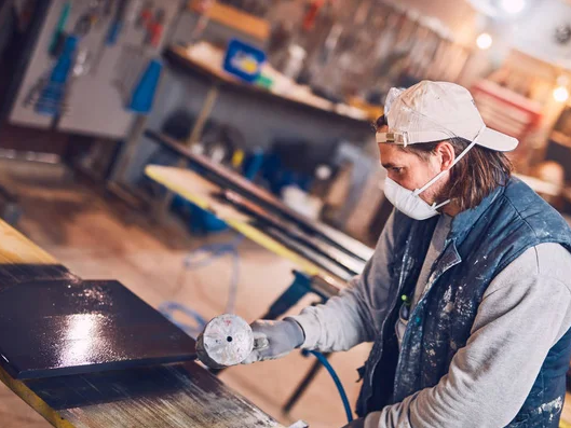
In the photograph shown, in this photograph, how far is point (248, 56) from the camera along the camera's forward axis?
4938 millimetres

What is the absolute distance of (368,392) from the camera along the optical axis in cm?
188

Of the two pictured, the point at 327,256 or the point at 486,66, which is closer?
the point at 327,256

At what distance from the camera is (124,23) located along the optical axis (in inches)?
174

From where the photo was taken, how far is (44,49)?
397cm

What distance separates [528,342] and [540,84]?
25.3 ft

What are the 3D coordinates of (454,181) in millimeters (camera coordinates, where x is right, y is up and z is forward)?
(421, 80, 1643)

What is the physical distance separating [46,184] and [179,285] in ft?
4.32

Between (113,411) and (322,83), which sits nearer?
(113,411)

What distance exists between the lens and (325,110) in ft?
19.2

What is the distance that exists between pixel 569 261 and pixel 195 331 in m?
2.35

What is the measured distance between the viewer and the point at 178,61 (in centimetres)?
488

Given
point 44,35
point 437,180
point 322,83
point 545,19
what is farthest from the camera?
point 545,19

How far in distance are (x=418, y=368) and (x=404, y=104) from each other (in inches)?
26.6

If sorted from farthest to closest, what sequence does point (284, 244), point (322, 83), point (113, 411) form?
point (322, 83)
point (284, 244)
point (113, 411)

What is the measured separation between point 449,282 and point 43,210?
3.15 meters

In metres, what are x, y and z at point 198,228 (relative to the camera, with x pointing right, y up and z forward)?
(-0.68, -0.11, 5.13)

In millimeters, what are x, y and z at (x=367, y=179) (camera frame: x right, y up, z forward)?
(773, 325, 6231)

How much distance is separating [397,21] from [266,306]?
4079mm

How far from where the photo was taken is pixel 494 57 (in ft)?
30.0

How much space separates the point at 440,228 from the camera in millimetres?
1712

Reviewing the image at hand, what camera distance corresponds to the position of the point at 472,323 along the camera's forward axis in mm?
1552

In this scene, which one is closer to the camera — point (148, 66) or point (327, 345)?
point (327, 345)
